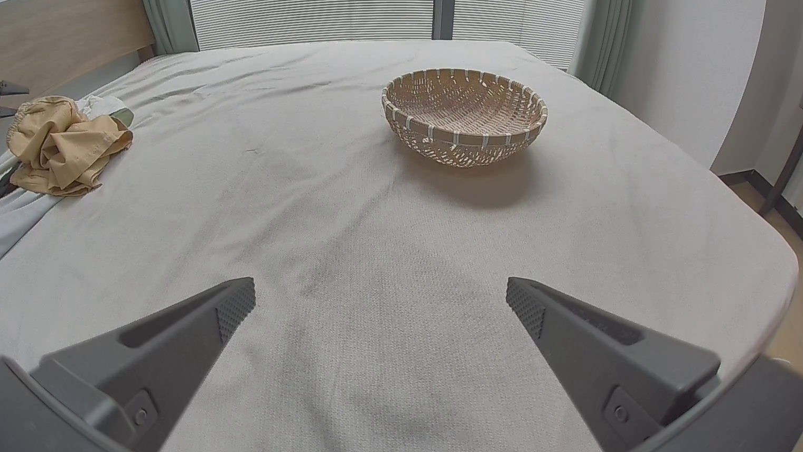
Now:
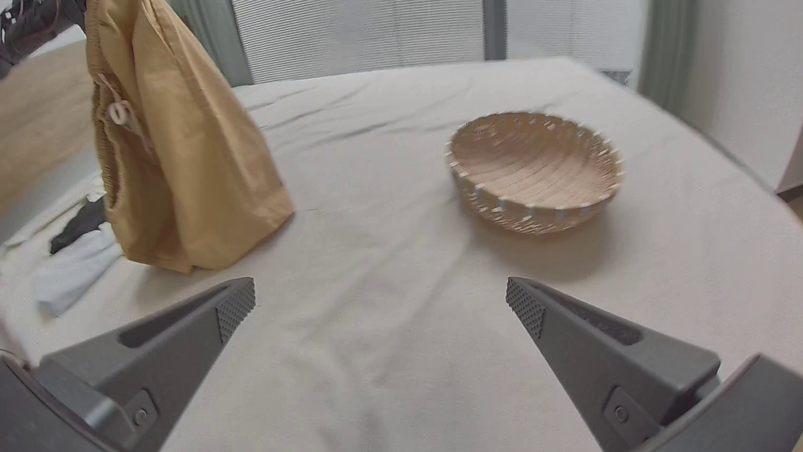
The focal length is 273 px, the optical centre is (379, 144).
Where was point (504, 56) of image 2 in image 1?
[450, 37]
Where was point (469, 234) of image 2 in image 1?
[401, 167]
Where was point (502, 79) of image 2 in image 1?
[444, 52]
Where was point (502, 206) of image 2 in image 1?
[430, 135]
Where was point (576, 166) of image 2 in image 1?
[505, 118]
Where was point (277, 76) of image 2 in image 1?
[224, 46]
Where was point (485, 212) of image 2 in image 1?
[415, 145]
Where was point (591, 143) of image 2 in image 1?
[520, 96]
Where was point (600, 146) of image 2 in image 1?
[528, 97]
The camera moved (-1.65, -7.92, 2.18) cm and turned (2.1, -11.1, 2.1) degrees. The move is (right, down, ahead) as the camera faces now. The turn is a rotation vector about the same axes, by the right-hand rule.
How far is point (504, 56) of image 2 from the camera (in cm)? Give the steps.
Match in image 1: (450, 37)
Lens distortion: too large to triangulate
Estimated depth: about 125.4 cm
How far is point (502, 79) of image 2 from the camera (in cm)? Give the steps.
Match in image 1: (444, 52)
Lens distortion: too large to triangulate
Estimated depth: about 95.0 cm
